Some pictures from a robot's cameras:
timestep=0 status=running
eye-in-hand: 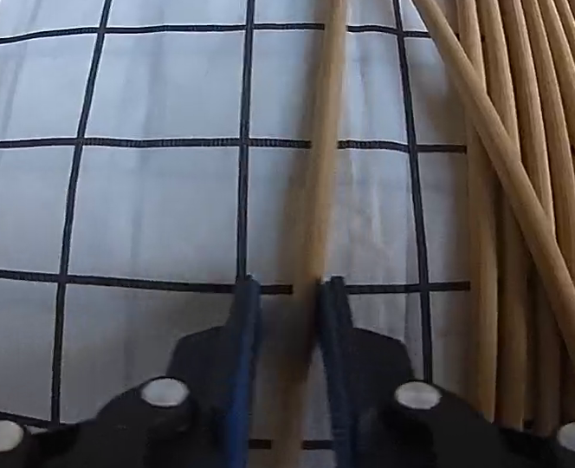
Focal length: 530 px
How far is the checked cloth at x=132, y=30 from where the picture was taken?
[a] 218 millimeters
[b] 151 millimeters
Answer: b
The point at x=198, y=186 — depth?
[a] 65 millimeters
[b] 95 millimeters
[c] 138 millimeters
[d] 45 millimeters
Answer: c
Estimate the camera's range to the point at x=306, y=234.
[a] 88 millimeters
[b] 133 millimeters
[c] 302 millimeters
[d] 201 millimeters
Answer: b
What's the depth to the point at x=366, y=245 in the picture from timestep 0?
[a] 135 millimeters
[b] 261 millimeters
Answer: a
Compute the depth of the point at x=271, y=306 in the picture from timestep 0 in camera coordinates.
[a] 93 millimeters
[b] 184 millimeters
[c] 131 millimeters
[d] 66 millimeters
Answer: c
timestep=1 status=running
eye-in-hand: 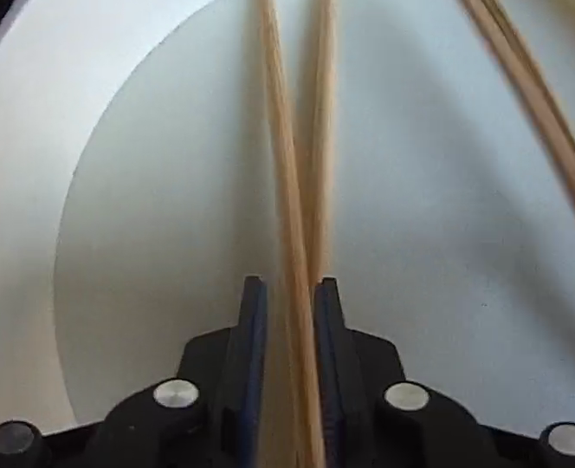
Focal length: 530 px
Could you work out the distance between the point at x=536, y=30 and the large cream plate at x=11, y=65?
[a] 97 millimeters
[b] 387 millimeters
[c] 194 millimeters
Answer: c
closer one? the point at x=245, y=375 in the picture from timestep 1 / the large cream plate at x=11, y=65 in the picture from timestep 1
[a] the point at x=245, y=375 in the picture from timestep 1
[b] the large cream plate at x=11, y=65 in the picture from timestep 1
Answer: a
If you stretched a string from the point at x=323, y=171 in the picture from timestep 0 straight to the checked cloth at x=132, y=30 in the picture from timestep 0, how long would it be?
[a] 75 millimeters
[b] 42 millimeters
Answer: a
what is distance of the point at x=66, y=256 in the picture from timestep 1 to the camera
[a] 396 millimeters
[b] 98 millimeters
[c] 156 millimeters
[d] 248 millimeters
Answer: c
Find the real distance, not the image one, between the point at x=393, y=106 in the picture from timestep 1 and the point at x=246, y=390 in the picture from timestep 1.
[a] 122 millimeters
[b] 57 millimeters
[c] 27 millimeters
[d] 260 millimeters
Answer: a
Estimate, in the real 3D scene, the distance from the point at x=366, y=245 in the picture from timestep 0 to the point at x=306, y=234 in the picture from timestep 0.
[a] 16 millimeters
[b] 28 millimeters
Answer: a
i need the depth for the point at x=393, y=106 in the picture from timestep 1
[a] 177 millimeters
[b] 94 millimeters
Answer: a
